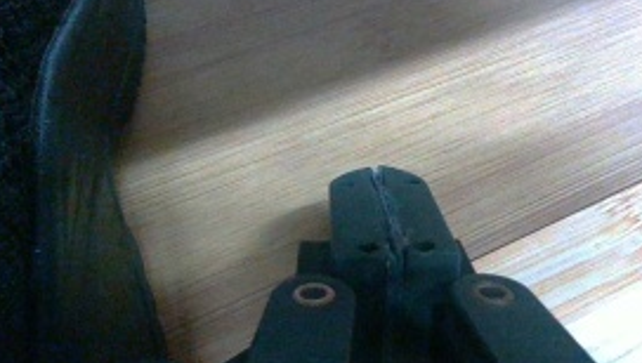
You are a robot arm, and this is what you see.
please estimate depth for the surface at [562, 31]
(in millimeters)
approximately 151 mm
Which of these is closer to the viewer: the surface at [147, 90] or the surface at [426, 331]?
the surface at [426, 331]
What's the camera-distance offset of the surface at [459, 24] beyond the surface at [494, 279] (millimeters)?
approximately 81 mm
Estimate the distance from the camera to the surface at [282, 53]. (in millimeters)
approximately 151 mm
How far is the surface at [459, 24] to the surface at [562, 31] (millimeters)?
approximately 30 mm
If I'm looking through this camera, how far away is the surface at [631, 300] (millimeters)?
approximately 108 mm
